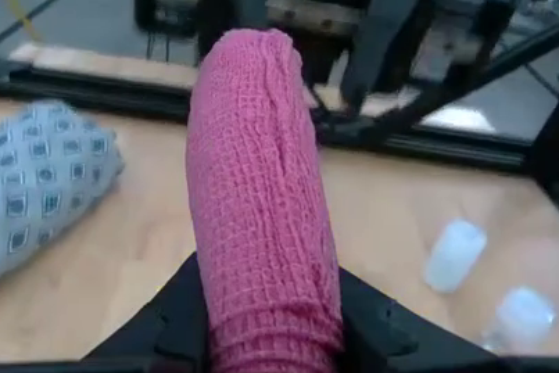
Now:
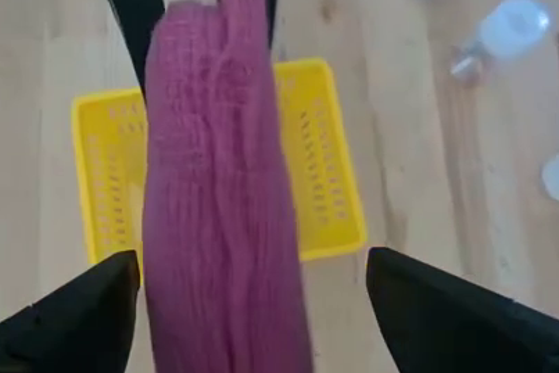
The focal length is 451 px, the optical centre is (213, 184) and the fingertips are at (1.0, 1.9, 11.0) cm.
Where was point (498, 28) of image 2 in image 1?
[514, 309]
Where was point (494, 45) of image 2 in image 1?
[513, 321]
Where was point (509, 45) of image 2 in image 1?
[526, 322]
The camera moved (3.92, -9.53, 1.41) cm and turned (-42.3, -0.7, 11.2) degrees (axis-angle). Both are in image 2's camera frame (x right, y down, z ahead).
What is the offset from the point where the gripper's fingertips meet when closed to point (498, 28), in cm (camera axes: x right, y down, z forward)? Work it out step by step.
Match in image 1: (514, 309)
Lens distortion: small
Without the rotation = (514, 309) rotated by (42.3, 0.7, -11.2) degrees = (548, -118)
Shift in y = -118 - 28 = -146 px
Pixels from centre = -118 - 184 = -302 px
Depth = (focal length * move down - pixels from centre * move ahead) / shift = (451 * (-9.53) - (-302) * 1.41) / (-146) = (-4298.03 - (-425.82)) / (-146) = -3872.21 / (-146) = 26.5 cm
Right of the camera ≈ 17.0 cm
Down from the camera ≈ -9.3 cm
Offset = (right, down, depth) - fingertips = (17.0, -9.3, 26.5) - (1.0, 1.9, 11.0) = (16.0, -11.2, 15.5) cm
Would the fingertips close on that exact spot? no
